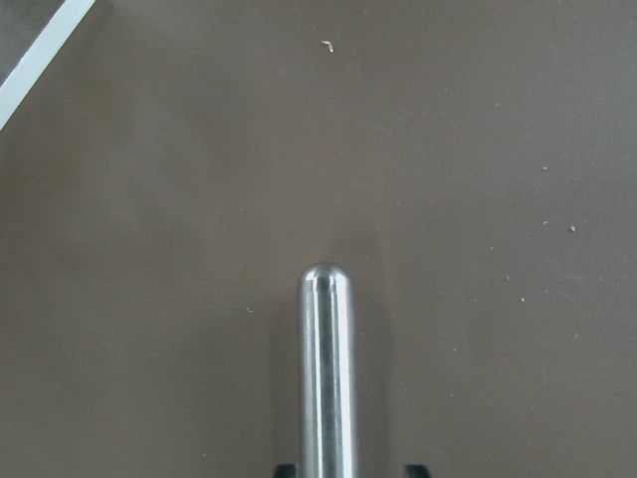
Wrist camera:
In this image, the depth of the spot at [614, 314] is roughly 21 centimeters.
Measured in 3D, the distance from the spot at [329, 28] to the spot at [260, 378] is 18 centimeters.
The photo places the spot at [478, 52] at a depth of 23 centimeters.
From the viewpoint of this photo, the spot at [260, 378] is 21 centimeters away.
From the spot at [531, 44] to the spot at [614, 314] it is 14 centimeters.
The depth of the spot at [127, 115] is 24 centimeters.
The spot at [531, 44] has a depth from the camera of 23 centimeters.
